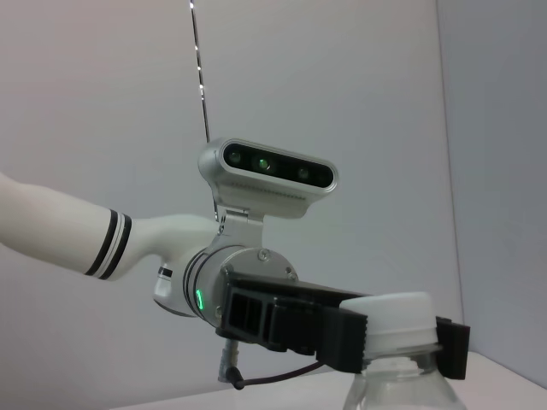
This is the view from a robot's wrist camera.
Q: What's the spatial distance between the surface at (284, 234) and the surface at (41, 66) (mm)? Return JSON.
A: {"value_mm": 406}
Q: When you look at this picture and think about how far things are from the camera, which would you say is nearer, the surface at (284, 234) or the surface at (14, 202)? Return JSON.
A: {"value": "surface at (14, 202)"}
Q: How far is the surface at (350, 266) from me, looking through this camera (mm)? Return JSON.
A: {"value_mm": 799}
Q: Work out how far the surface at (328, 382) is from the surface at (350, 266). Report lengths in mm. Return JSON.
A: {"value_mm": 172}
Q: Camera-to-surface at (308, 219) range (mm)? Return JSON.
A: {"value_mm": 785}
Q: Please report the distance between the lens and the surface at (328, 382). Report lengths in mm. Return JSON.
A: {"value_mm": 747}
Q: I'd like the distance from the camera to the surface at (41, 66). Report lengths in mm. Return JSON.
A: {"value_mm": 701}
